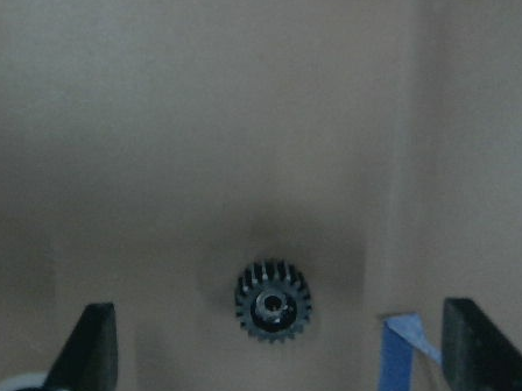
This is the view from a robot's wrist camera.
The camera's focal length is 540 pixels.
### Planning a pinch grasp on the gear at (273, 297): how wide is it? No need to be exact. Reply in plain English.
The estimated width of the gear at (273, 297) is 0.02 m.

